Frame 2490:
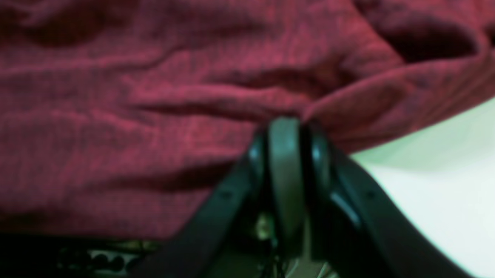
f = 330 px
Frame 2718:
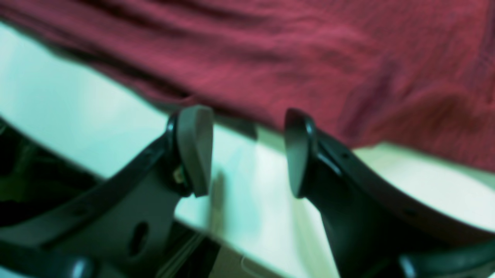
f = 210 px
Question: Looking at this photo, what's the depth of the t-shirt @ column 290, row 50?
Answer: ~15.0 cm

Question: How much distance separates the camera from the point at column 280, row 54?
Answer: ~15.0 cm

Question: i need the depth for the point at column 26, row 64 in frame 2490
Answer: ~15.4 cm

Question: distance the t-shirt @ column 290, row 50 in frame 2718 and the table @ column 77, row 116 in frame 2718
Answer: ~15.9 cm

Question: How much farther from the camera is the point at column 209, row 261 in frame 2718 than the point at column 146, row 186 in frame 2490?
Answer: 63.7 cm

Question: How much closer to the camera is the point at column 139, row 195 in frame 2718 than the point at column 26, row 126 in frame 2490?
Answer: 8.2 cm

